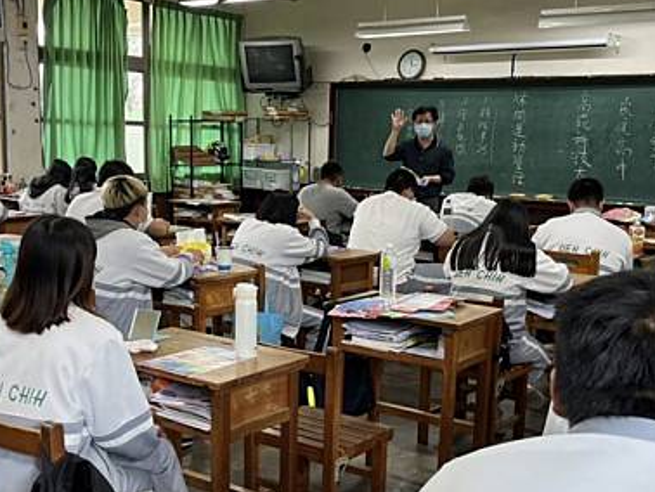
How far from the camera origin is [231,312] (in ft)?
14.8

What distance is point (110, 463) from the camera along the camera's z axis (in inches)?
84.7

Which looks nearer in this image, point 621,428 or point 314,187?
point 621,428

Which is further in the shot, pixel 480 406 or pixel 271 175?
pixel 271 175

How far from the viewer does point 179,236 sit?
4784mm

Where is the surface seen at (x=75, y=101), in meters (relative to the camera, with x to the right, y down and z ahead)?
(-2.79, -1.60, 9.39)

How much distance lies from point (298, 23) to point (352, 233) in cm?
611

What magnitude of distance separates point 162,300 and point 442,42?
21.0ft

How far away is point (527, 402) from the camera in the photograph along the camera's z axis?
15.1 feet

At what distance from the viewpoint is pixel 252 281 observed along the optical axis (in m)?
4.48

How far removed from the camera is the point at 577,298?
44.1 inches

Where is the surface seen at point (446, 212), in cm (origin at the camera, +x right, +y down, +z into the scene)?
(94, -26, 672)

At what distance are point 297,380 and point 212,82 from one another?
29.5 feet

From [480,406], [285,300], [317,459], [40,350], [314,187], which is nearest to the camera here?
[40,350]

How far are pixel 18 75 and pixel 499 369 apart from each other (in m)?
6.84

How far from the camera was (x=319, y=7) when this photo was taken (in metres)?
10.8

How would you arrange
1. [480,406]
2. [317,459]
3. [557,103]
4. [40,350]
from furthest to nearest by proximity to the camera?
[557,103] > [480,406] > [317,459] > [40,350]

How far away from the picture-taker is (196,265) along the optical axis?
14.1 ft

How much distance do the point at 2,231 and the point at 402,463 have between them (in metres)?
4.16

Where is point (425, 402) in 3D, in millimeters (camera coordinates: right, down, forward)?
(470, 755, 4035)

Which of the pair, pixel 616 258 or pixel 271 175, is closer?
pixel 616 258

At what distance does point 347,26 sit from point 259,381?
8.70m

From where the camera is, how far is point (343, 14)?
10571 mm
